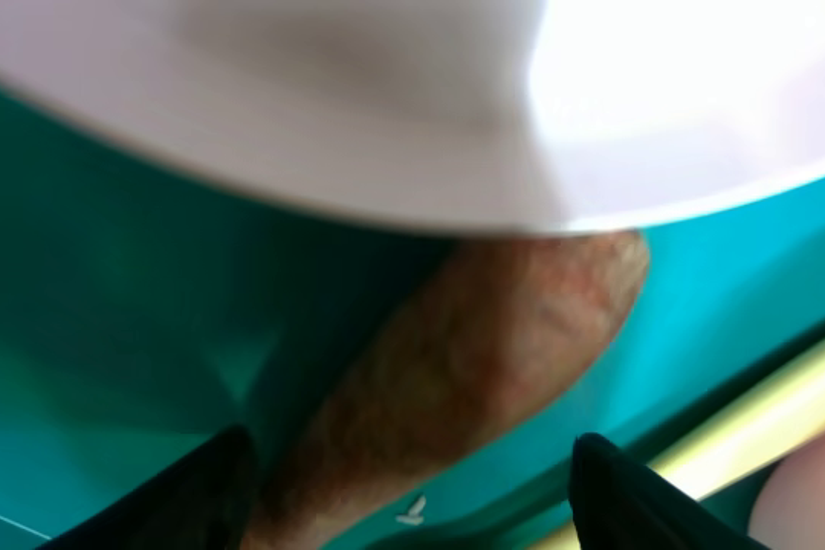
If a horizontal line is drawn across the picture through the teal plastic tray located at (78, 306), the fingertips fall below it.
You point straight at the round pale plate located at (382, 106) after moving 0.4 cm left and 6.3 cm up.
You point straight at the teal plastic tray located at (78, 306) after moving 5.8 cm left and 3.0 cm up.
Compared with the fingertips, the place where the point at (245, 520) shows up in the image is lower.
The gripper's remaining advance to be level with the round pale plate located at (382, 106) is 0.6 cm.
